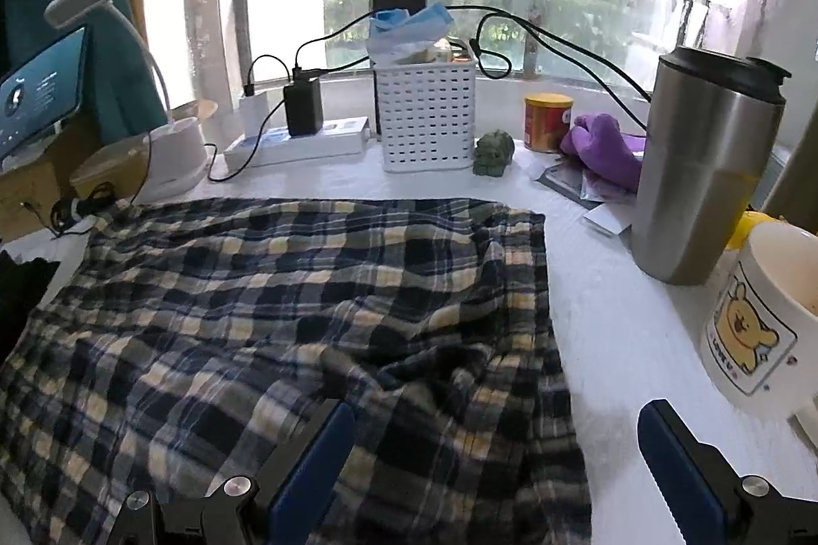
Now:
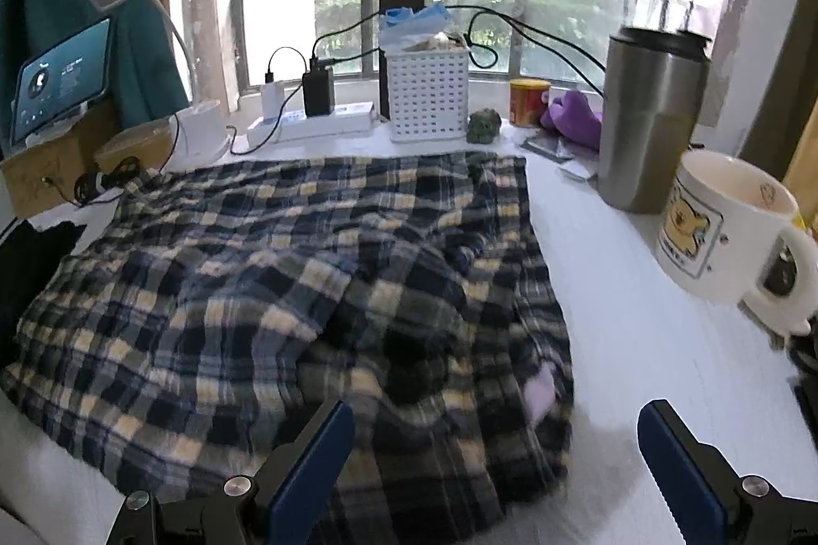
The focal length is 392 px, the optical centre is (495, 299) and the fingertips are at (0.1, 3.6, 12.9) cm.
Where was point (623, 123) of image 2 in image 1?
[671, 173]
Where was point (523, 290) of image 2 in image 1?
[536, 431]
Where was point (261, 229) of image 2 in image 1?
[221, 303]
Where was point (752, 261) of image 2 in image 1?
[817, 381]
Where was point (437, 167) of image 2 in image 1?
[432, 225]
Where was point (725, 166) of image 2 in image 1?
[798, 251]
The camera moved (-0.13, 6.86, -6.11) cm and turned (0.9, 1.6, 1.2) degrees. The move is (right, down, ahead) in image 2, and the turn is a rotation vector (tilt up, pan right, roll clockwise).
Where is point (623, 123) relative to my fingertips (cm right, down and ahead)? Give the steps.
In image 1: (671, 173)
Lens distortion: too large to triangulate
Estimated depth ≈ 28.9 cm
Right of the camera ≈ 10.6 cm
Down from the camera ≈ -14.6 cm
Offset = (right, down, depth) − fingertips = (10.6, -14.6, 28.9) − (0.1, 3.6, 12.9) = (10.5, -18.2, 16.0) cm
Between the fingers? no
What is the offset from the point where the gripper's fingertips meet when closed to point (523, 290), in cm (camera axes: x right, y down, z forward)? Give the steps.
In image 1: (536, 431)
Lens distortion: small
Corrected for the turn = (536, 431) rotated by (-0.9, -1.6, -1.2) degrees = (528, 437)
Disparity in y = 437 − 290 = 147 px
Pixels from centre = 437 − 299 = 138 px
Depth = (focal length × move down − pixels from centre × move ahead) ÷ disparity = (392 × 6.86 − 138 × (-6.11)) ÷ 147 = (2689.12 − (-843.18)) ÷ 147 = 3532.3 ÷ 147 = 24.0 cm
Right of the camera = (x − centre x) × depth ÷ focal length = (523 − 495) × 24.0 ÷ 392 = 1.7 cm
Down from the camera = (y − centre y) × depth ÷ focal length = (290 − 299) × 24.0 ÷ 392 = -0.6 cm
Offset = (right, down, depth) − fingertips = (1.7, -0.6, 24.0) − (0.1, 3.6, 12.9) = (1.6, -4.2, 11.1) cm
Between the fingers? no
